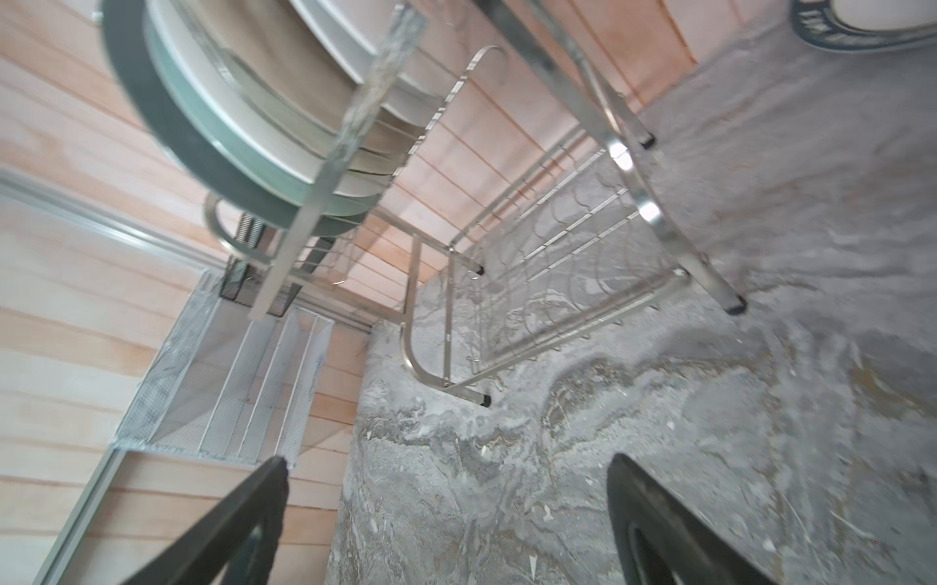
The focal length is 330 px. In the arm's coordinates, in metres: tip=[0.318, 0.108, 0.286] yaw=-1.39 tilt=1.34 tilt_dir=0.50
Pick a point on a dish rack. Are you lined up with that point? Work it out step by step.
Dish rack: at (590, 254)
Going straight down, the gripper lands at: (779, 547)
Offset right in the image ≈ -0.042 m
Offset up in the image ≈ 0.291 m
Image right, in the arm's axes = (cos(yaw), sin(yaw)) = (cos(-1.39), sin(-1.39)) = (0.180, -0.984)
Image up, in the arm's axes = (-sin(yaw), cos(yaw)) = (0.984, 0.180)
Move = offset right · image right + offset up · image up = -0.042 · (0.180, -0.984) + 0.291 · (0.984, 0.180) = (0.279, 0.094) m
New position = tip + move = (0.318, 0.108) + (0.279, 0.094) = (0.597, 0.202) m
Length of the move = √(0.279² + 0.094²) = 0.294 m
Lined up (within 0.02 m)? 0.294 ≥ 0.02, so no
